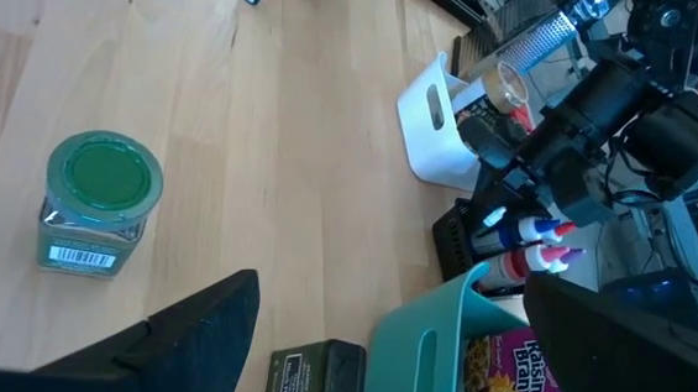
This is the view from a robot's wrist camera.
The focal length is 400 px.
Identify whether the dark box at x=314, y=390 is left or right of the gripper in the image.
left
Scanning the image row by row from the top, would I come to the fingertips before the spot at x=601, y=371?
yes
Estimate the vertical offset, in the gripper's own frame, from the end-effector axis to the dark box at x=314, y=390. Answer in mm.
down: 123 millimeters
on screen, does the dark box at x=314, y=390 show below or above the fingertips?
below
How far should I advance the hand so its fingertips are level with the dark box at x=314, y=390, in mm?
about 93 millimeters
